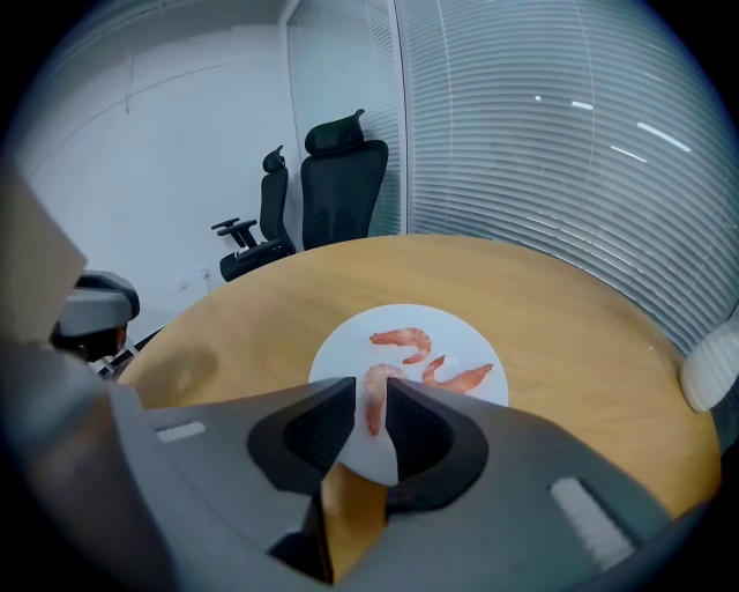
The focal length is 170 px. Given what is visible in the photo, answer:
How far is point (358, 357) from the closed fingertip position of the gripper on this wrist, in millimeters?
34

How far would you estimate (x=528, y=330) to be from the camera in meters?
0.15

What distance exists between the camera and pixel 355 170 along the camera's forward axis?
1.935 ft

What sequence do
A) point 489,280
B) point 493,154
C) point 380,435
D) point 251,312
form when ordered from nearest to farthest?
point 380,435 < point 251,312 < point 489,280 < point 493,154

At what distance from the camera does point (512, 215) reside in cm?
36.2

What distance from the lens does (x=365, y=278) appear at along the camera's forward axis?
0.26 m

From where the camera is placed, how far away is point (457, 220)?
19.66 inches

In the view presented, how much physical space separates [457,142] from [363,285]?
1.648 ft

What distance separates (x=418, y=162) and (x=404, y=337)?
61.0cm

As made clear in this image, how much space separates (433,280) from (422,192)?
1.536ft

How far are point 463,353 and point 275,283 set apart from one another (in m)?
0.27

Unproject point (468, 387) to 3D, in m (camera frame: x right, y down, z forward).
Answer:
(0.071, 0.071, 0.111)

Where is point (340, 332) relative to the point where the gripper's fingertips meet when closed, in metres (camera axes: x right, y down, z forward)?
(-0.023, -0.015, 0.054)

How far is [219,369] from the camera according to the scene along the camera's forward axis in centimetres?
13.8

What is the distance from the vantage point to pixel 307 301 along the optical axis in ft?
0.72

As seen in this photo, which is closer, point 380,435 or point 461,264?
point 380,435

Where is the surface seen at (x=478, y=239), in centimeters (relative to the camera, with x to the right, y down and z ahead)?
(25.8, -12.6, 37.5)

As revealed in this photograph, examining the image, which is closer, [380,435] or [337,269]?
[380,435]

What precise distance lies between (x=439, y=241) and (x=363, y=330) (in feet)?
0.97

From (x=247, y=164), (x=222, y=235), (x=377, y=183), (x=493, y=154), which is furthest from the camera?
(x=247, y=164)

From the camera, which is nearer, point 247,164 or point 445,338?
point 445,338

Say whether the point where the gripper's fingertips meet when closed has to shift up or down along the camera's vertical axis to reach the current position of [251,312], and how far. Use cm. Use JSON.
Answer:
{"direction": "up", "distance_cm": 2.5}

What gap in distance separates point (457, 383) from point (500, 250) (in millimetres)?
339

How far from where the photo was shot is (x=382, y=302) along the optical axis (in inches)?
8.22

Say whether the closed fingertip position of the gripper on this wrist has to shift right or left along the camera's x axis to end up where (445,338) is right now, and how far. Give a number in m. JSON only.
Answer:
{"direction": "right", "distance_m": 0.072}

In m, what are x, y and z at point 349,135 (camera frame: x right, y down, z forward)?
(-0.087, -0.593, 0.528)

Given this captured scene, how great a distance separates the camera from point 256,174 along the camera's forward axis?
3.651 ft
